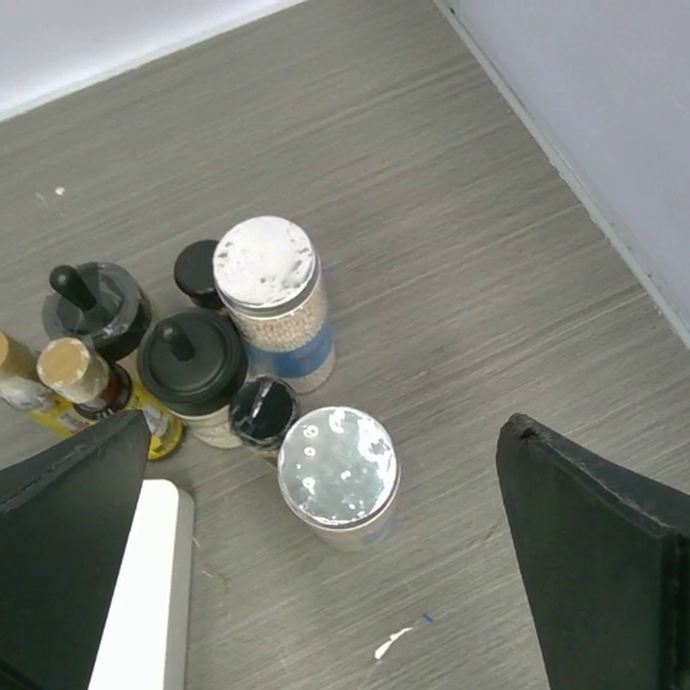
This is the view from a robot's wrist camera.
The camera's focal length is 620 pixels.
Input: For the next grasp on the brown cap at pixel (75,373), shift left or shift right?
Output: Left
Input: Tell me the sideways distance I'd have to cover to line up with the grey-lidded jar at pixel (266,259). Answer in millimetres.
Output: Left 30 millimetres
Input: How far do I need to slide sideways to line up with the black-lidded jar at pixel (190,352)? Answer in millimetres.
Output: Left 75 millimetres
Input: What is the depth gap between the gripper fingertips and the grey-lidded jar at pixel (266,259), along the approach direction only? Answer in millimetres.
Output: 172 millimetres
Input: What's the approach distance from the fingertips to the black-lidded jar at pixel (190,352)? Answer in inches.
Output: 5.7 inches
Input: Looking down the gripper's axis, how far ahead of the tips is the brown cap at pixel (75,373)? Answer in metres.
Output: 0.114 metres
